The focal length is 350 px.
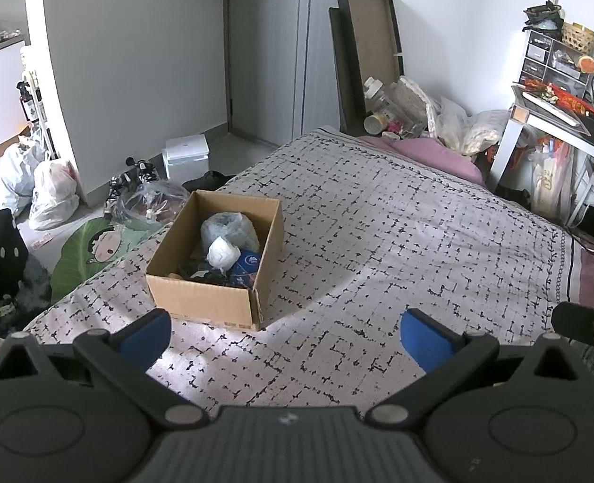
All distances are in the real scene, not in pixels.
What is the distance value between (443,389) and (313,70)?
1553 mm

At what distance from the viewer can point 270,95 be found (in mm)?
1628

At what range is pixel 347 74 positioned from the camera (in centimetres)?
94.3

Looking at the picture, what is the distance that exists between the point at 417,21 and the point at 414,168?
0.668 meters

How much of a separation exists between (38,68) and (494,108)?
177.4cm

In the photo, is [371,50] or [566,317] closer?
[566,317]

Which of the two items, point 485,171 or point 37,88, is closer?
point 485,171

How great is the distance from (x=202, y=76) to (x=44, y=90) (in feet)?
2.608

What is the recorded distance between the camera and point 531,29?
73.8 centimetres

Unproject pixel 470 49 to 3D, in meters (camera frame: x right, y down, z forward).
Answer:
(0.605, -0.656, 0.977)

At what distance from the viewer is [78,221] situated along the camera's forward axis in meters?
1.303

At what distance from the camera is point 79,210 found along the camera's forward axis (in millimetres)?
1348

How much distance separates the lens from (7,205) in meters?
1.199

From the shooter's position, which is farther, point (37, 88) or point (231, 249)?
point (37, 88)

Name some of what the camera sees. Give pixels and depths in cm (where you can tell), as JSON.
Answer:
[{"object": "open cardboard box", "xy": [201, 291], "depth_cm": 43.2}, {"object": "blue packet", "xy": [246, 267], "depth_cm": 52.1}, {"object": "white wad", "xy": [223, 254], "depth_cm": 51.1}, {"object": "clear crumpled plastic bag", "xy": [228, 230]}, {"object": "pink pillow", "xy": [433, 154], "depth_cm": 87.7}, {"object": "white box", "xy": [187, 156], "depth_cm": 146.0}]

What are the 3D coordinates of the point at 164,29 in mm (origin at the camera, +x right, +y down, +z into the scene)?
(-579, -929, 1264)

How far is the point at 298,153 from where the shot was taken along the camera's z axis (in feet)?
2.754

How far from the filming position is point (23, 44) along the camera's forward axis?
149.3 centimetres
